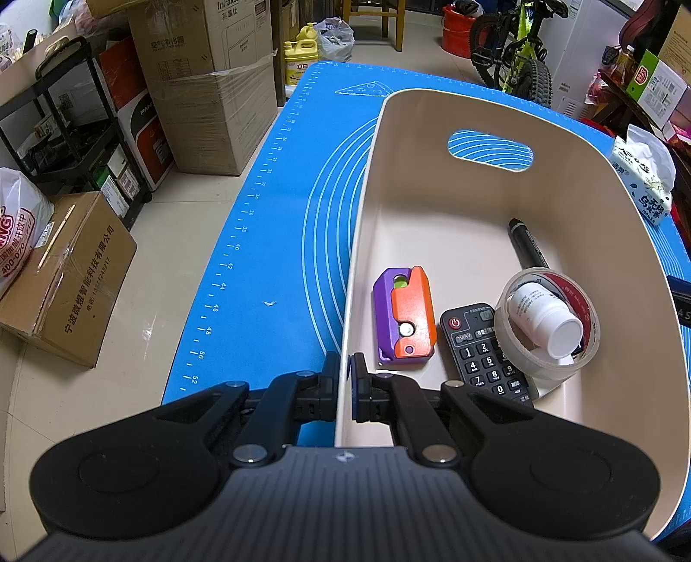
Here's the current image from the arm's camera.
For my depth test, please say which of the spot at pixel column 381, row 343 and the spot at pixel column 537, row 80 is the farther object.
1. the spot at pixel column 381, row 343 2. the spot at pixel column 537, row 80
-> 2
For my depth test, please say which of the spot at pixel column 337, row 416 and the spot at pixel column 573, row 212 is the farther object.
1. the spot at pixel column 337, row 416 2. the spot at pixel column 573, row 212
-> 2
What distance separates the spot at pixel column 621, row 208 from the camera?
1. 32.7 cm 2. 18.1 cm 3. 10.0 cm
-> 2
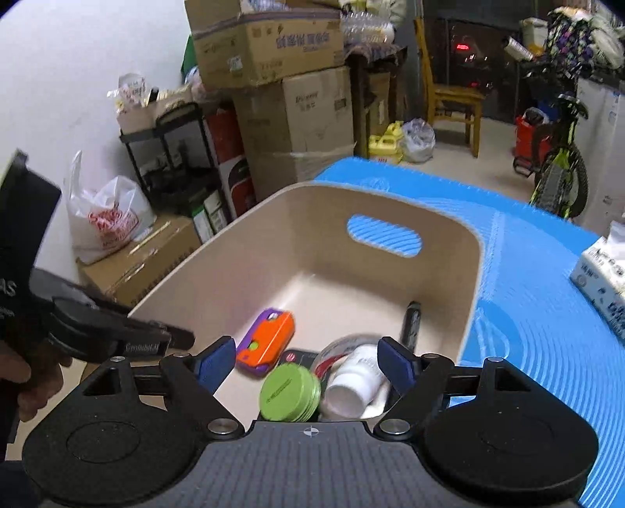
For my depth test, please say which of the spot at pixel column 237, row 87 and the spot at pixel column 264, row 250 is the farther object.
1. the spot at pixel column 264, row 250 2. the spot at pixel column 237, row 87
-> 2
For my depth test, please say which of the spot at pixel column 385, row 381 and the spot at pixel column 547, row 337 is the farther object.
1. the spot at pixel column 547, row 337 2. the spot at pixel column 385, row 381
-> 1
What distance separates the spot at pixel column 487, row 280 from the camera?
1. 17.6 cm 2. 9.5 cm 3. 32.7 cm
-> 3
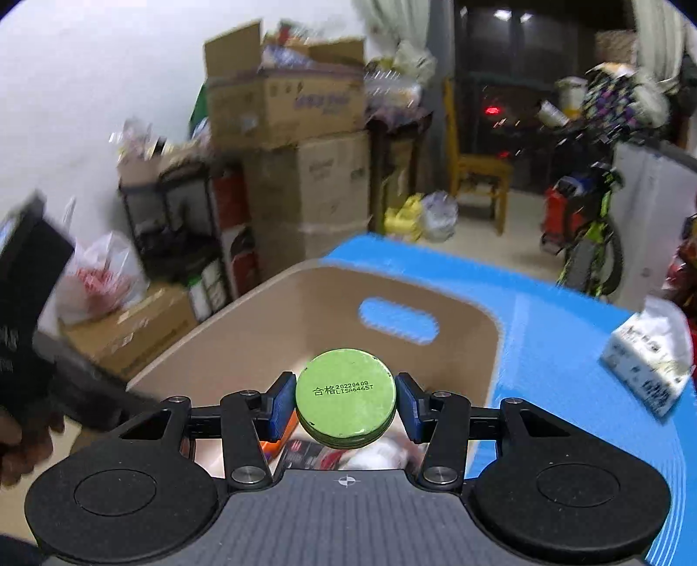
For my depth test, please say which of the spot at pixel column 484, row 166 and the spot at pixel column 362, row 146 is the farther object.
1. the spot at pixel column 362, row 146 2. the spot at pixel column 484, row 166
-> 2
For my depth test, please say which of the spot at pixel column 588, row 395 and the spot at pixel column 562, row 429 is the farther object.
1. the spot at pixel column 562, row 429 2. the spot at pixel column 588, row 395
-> 2
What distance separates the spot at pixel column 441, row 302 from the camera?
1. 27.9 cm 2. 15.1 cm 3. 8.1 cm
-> 1
